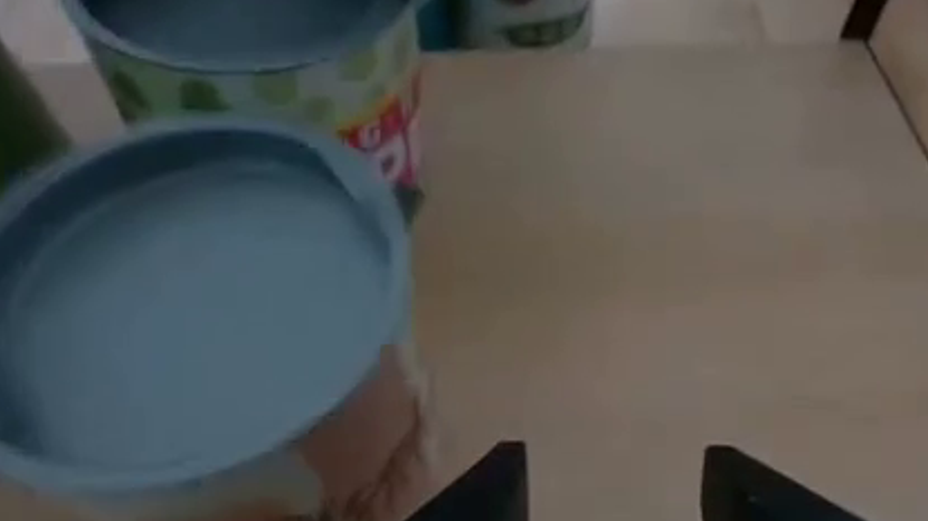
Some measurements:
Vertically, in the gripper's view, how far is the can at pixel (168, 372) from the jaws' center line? up 19 millimeters
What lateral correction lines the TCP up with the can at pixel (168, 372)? left 66 millimeters
